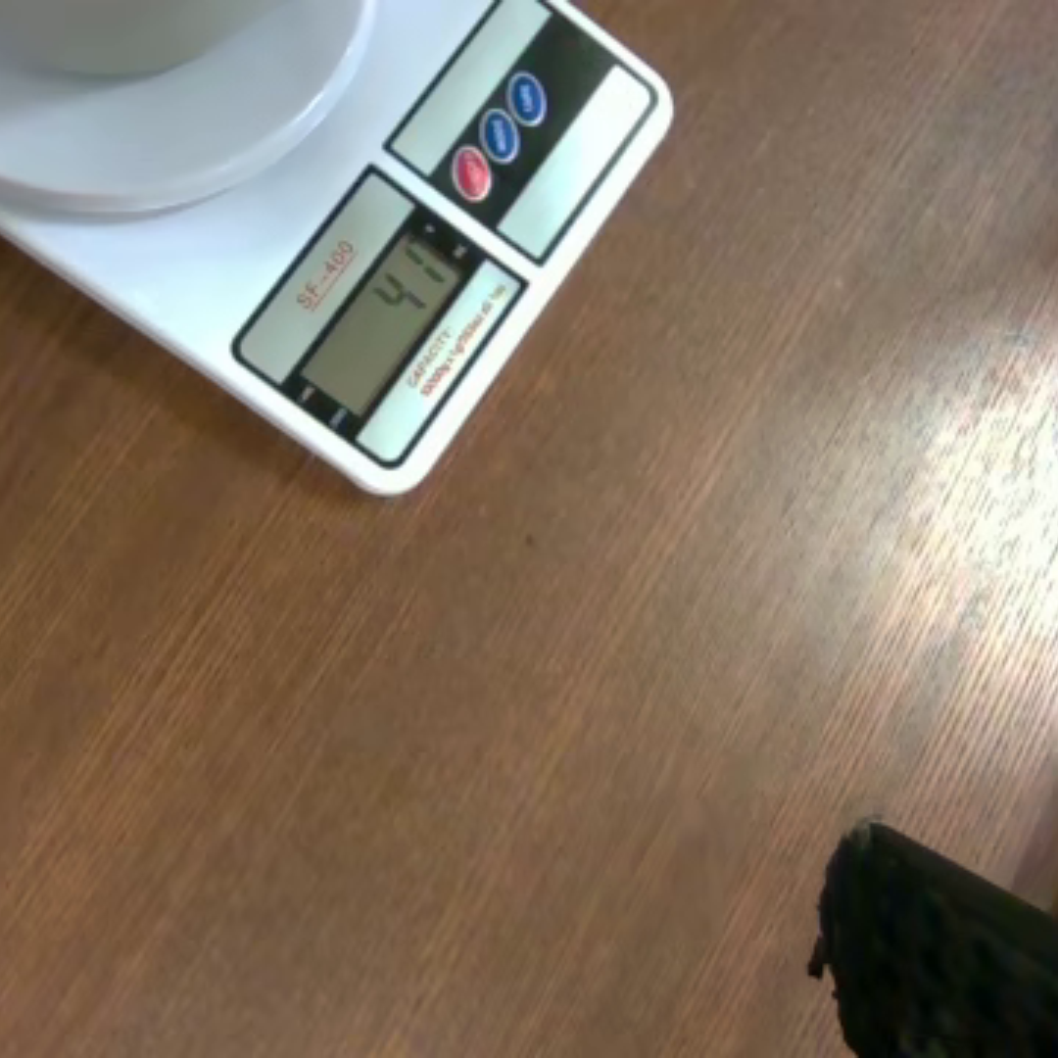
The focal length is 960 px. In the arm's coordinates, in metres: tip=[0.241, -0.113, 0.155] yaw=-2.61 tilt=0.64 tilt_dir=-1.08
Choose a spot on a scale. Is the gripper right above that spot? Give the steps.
Scale: pixel (324, 201)
Going straight down, the gripper lands at: (373, 762)
Gap right in the image ≈ -0.015 m
Gap up in the image ≈ 0.153 m
Image right, in the arm's axes = (cos(yaw), sin(yaw)) = (cos(-2.61), sin(-2.61)) = (-0.862, -0.507)
Image up, in the arm's axes = (-sin(yaw), cos(yaw)) = (0.507, -0.862)
Move = gap right × image right + gap up × image up = -0.015 × (-0.862, -0.507) + 0.153 × (0.507, -0.862) = (0.091, -0.124) m
Goal = tip + move = (0.241, -0.113) + (0.091, -0.124) = (0.332, -0.237) m
Distance to move = √(0.091² + (-0.124)²) = 0.154 m
Lined up (within 0.02 m)? 0.154 ≥ 0.02, so no
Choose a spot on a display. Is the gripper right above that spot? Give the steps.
Display: pixel (398, 307)
Going straight down, the gripper lands at: (373, 762)
Gap right in the image ≈ 0.006 m
Gap up in the image ≈ 0.124 m
Image right, in the arm's axes = (cos(yaw), sin(yaw)) = (cos(-2.61), sin(-2.61)) = (-0.862, -0.507)
Image up, in the arm's axes = (-sin(yaw), cos(yaw)) = (0.507, -0.862)
Move = gap right × image right + gap up × image up = 0.006 × (-0.862, -0.507) + 0.124 × (0.507, -0.862) = (0.058, -0.110) m
Goal = tip + move = (0.241, -0.113) + (0.058, -0.110) = (0.299, -0.223) m
Distance to move = √(0.058² + (-0.110)²) = 0.124 m
Lined up (within 0.02 m)? 0.124 ≥ 0.02, so no
